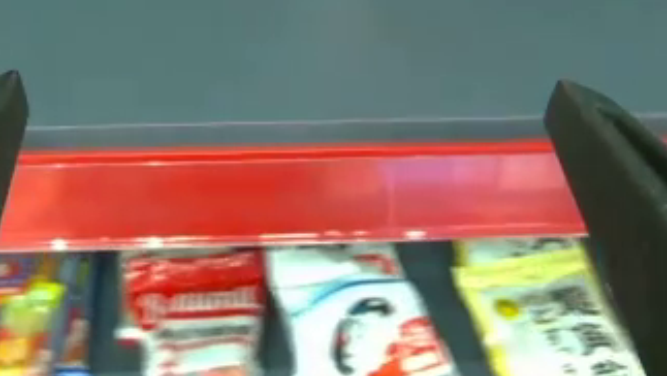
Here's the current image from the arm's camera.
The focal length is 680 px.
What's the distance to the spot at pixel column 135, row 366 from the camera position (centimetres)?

59.9 cm

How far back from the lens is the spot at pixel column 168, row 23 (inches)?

11.4 in

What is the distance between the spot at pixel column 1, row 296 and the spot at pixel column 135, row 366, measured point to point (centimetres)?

13.6 cm

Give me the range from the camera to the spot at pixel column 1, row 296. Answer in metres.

0.586 m

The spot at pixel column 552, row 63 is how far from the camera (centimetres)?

29.3 cm

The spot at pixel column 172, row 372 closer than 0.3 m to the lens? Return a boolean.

False

